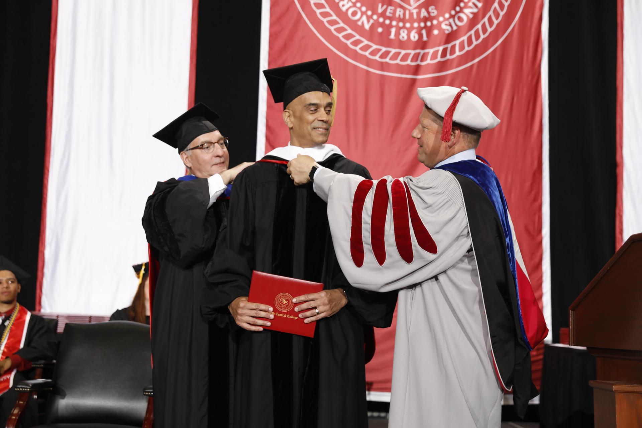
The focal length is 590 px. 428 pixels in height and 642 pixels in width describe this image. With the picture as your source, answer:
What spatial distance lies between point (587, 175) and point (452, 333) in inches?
153

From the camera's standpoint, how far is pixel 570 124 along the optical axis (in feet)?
17.5

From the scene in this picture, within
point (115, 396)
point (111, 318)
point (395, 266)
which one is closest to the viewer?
point (395, 266)

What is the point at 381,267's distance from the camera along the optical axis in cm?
206

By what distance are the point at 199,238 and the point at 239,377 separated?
677 millimetres

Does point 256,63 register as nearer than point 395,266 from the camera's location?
No

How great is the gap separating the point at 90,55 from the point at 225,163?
277 cm

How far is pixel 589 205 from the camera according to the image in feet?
17.3

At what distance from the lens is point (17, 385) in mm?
3432

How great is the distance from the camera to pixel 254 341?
90.7 inches

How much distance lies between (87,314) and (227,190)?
2721 millimetres

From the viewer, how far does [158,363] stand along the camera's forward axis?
2.84 m

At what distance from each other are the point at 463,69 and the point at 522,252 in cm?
166

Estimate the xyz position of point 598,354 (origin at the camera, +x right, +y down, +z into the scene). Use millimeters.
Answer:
(945, 479, 2012)

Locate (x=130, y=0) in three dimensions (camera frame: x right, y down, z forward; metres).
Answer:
(-1.72, -1.93, 5.32)

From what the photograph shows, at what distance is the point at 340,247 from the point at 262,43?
3.47 metres

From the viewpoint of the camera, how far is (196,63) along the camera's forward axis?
17.2 feet

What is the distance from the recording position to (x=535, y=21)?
5.22m

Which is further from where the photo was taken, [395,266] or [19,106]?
[19,106]

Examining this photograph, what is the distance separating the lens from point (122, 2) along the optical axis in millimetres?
5320

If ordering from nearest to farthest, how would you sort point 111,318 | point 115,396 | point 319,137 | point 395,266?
point 395,266 → point 319,137 → point 115,396 → point 111,318

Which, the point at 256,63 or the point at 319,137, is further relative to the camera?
the point at 256,63

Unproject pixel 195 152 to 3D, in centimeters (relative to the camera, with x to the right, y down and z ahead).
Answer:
(-67, -32, 314)
